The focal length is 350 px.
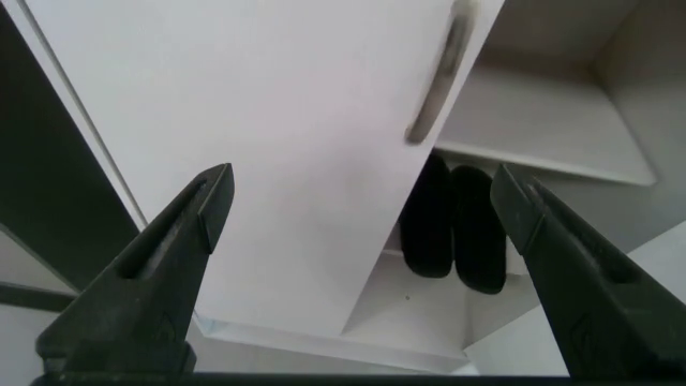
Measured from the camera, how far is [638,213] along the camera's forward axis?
353 millimetres

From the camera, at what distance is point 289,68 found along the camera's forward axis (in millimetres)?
264

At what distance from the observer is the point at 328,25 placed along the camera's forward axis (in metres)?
0.237

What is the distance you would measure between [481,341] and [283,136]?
0.515 meters

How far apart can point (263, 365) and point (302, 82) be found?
591 millimetres

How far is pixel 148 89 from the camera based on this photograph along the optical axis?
28.8 centimetres

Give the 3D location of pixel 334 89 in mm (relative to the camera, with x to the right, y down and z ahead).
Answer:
(-5, -80, 274)

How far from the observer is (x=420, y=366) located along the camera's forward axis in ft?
2.021

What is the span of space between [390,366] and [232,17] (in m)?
0.588

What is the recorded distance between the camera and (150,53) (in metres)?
0.263

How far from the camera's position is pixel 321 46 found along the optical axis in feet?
0.819

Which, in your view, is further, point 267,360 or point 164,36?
point 267,360

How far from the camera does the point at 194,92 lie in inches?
11.28

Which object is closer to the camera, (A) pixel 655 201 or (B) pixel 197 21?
(B) pixel 197 21

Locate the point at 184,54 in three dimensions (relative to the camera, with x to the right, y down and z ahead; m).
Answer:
(-0.118, -0.104, 0.262)

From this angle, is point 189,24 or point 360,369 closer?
point 189,24

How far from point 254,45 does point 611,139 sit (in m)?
0.369

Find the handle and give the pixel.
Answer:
(441,75)
